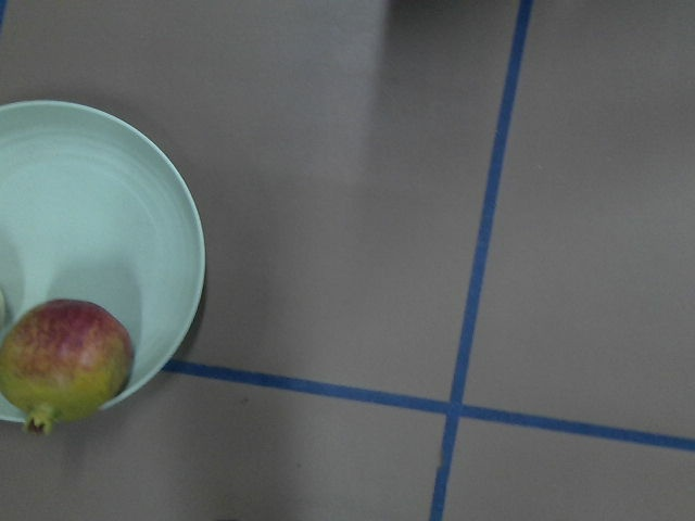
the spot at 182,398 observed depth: 38 cm
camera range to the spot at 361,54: 40 cm
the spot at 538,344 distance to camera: 39 cm
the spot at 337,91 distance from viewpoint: 39 cm
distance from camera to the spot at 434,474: 39 cm
